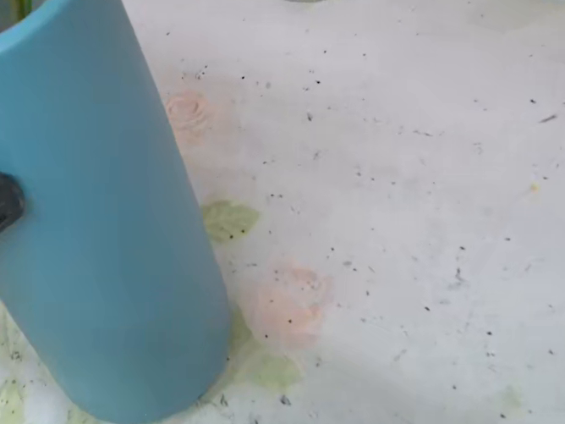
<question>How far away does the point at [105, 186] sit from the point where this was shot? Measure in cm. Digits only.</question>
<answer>15.9</answer>
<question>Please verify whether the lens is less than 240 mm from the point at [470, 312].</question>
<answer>no</answer>
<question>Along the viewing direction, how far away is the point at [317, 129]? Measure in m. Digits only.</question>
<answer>0.381</answer>
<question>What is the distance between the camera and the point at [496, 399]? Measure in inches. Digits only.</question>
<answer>11.8</answer>
